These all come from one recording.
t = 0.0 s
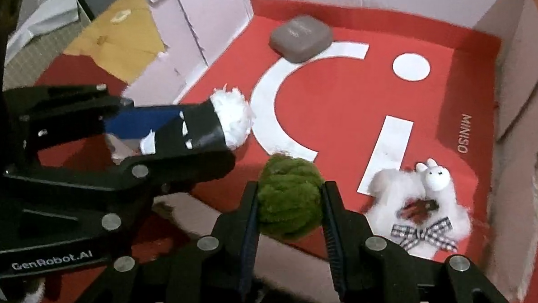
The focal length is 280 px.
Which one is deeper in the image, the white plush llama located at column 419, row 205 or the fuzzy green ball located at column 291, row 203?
the white plush llama
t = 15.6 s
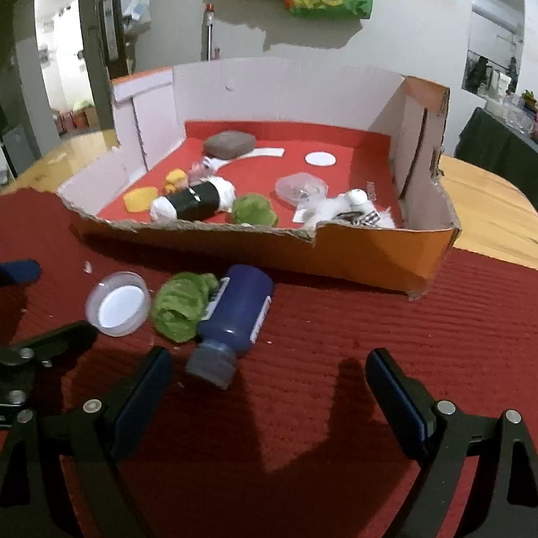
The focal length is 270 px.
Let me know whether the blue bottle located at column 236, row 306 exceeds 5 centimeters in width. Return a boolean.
false
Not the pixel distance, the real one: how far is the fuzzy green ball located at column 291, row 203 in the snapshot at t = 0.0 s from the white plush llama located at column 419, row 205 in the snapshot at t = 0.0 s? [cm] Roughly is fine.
roughly 7 centimeters
